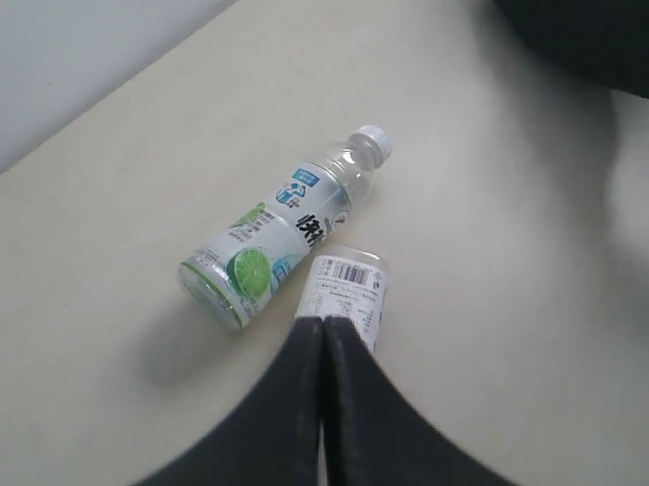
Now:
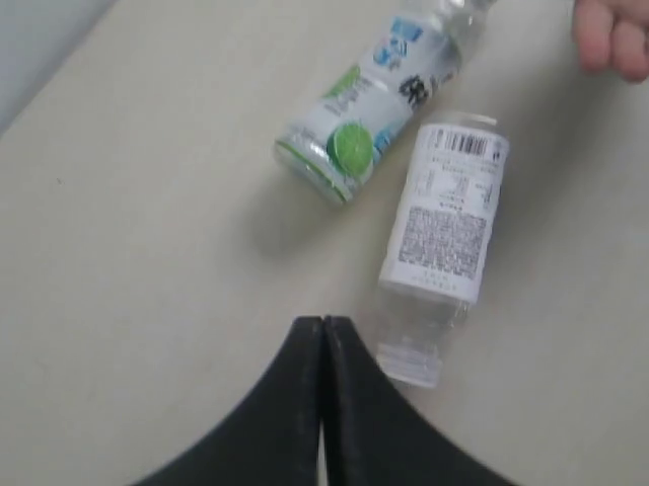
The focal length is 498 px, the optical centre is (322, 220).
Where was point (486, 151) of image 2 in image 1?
[367, 280]
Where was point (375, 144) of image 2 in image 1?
[273, 270]
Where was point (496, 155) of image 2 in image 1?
[376, 285]
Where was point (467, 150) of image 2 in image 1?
[352, 278]
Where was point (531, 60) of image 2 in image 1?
[411, 216]
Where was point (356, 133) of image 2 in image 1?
[256, 258]
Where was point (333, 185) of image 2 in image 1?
[231, 307]
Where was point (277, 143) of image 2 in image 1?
[181, 264]
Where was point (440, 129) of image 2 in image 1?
[330, 259]
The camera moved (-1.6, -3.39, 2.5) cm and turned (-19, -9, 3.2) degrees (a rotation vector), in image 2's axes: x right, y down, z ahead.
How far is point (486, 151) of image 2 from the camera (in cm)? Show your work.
In image 1: (367, 280)
Lens distortion: small
Without the rotation = (367, 280) rotated by (19, 9, -3.2) degrees = (448, 107)
Disparity in y = 107 - 151 = -44 px
Pixels from centre = 107 - 220 = -113 px
Depth = (focal length * move down - pixels from centre * move ahead) / disparity = (498 * (-3.39) - (-113) * 2.5) / (-44) = (-1688.22 - (-282.5)) / (-44) = -1405.72 / (-44) = 31.9 cm
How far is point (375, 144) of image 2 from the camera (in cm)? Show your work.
In image 1: (273, 270)
Lens distortion: small
Without the rotation = (273, 270) rotated by (19, 9, -3.2) degrees = (350, 103)
Disparity in y = 103 - 144 = -41 px
Pixels from centre = 103 - 220 = -117 px
Depth = (focal length * move down - pixels from centre * move ahead) / disparity = (498 * (-3.39) - (-117) * 2.5) / (-41) = (-1688.22 - (-292.5)) / (-41) = -1395.72 / (-41) = 34.0 cm
